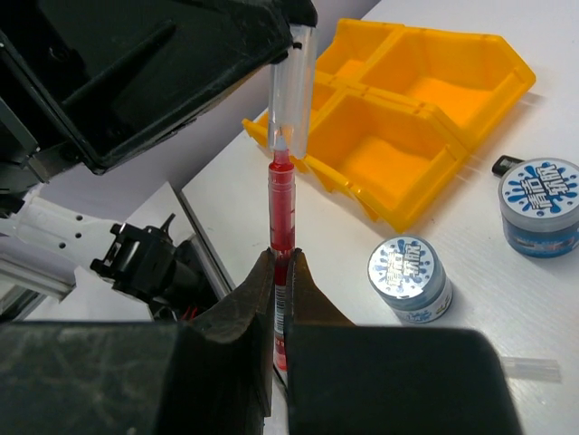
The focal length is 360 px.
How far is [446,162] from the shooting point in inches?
15.24

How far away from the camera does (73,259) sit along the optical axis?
0.40 m

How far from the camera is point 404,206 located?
14.92 inches

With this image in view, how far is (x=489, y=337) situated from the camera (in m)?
0.31

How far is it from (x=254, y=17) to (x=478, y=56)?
419mm

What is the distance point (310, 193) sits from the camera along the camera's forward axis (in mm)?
517

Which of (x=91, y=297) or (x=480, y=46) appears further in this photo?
(x=91, y=297)

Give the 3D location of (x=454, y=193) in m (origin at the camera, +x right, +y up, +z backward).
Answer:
(0.179, 0.024, -0.404)

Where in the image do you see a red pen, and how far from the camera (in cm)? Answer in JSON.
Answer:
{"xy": [281, 204], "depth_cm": 12.8}

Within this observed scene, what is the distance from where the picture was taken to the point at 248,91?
0.71m

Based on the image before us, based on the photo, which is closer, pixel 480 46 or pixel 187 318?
pixel 480 46

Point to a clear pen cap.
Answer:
(291, 86)

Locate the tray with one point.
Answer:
(434, 101)

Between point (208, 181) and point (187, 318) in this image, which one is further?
point (208, 181)

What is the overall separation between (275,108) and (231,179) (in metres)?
0.53

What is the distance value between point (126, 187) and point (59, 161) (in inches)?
24.60

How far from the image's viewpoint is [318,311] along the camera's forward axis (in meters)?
0.09

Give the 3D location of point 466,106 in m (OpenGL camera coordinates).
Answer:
(0.219, 0.140, -0.456)

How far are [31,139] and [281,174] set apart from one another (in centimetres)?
8.8

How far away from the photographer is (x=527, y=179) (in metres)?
0.30
